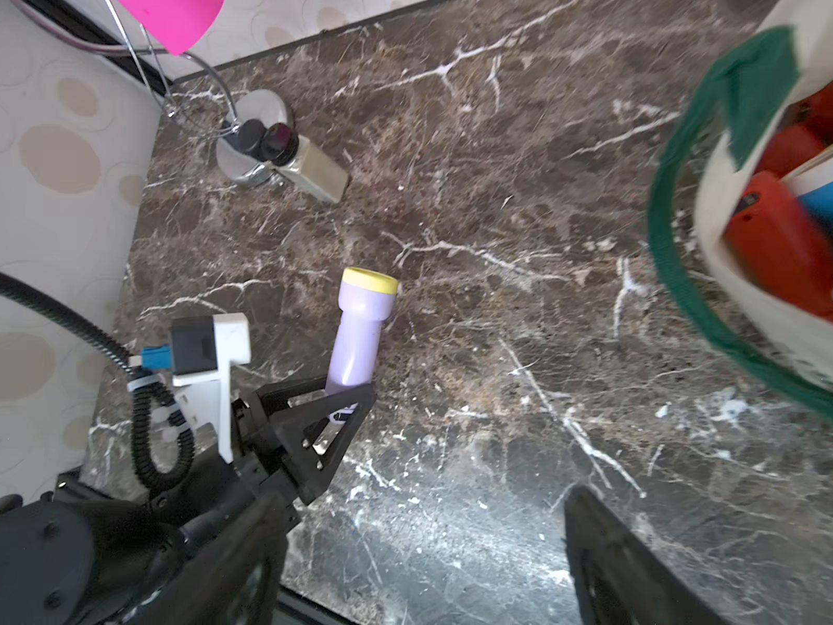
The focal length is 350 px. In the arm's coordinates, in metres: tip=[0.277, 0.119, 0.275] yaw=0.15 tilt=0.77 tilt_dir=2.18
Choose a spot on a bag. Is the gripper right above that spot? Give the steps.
Bag: at (813, 35)
Going straight down, the gripper lands at: (536, 426)
Gap right in the image ≈ 0.141 m
Gap up in the image ≈ 0.164 m
Image right, in the arm's axes = (cos(yaw), sin(yaw)) = (cos(0.15), sin(0.15)) = (0.989, 0.149)
Image up, in the arm's axes = (-sin(yaw), cos(yaw)) = (-0.149, 0.989)
Move = gap right × image right + gap up × image up = 0.141 × (0.989, 0.149) + 0.164 × (-0.149, 0.989) = (0.115, 0.183) m
Goal = tip + move = (0.277, 0.119) + (0.115, 0.183) = (0.392, 0.302) m
Distance to move = √(0.115² + 0.183²) = 0.216 m
Lined up (within 0.02 m)? 0.216 ≥ 0.02, so no
